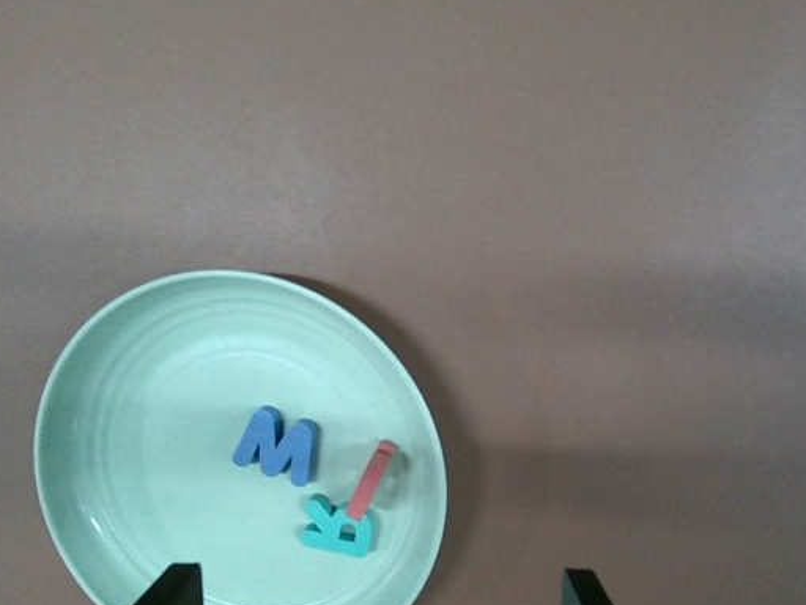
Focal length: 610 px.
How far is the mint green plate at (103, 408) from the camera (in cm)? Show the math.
Real size ~ 20.0 cm
Edge pixels: (53, 366), (429, 575)
Size in pixels = sqrt((429 - 53)**2 + (575 - 366)**2) = 430 px
Distance from the camera = focal length * real size / size in pixels = 610 * 20.0 / 430 = 28.4 cm
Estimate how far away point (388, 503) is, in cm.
29.9
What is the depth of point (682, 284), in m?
0.272
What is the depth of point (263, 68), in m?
0.275
